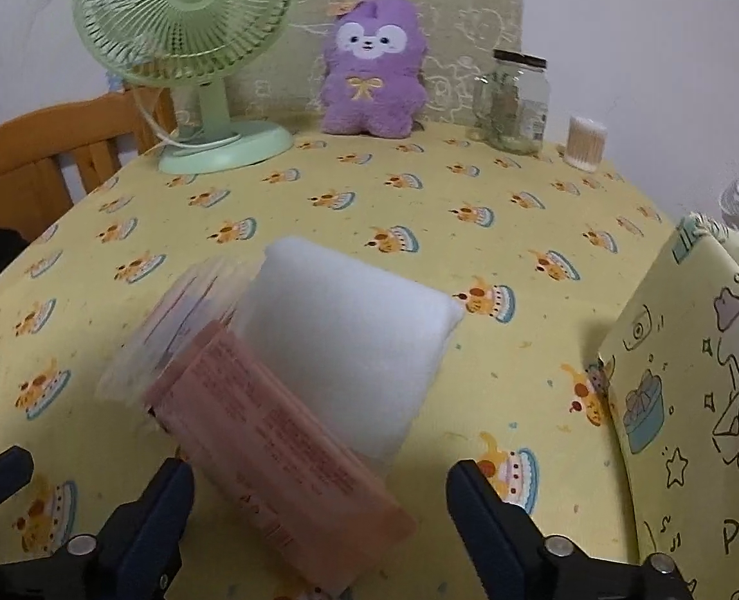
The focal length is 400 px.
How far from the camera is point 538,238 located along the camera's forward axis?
29.4 cm

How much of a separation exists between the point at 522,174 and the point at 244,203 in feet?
0.985

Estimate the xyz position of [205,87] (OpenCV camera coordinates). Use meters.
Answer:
(-0.179, -0.259, 0.390)

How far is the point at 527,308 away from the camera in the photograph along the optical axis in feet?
0.732

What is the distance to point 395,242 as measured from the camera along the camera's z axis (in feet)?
0.896

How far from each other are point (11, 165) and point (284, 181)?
2.445ft

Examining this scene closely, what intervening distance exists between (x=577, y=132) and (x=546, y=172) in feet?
0.352

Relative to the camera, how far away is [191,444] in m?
0.110

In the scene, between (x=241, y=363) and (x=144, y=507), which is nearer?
(x=144, y=507)

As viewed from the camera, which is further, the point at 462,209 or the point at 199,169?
the point at 199,169

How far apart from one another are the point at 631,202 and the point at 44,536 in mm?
593

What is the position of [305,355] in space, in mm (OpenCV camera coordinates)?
(-20, 17, 121)

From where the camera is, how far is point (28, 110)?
20.43 inches

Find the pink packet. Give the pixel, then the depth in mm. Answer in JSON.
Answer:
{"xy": [284, 452], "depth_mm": 107}

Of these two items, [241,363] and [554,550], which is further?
[241,363]

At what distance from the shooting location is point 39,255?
274mm

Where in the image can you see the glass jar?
(512, 99)

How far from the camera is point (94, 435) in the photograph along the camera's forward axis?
0.142m

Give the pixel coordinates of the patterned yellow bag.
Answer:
(721,433)

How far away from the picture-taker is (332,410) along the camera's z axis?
0.117 meters
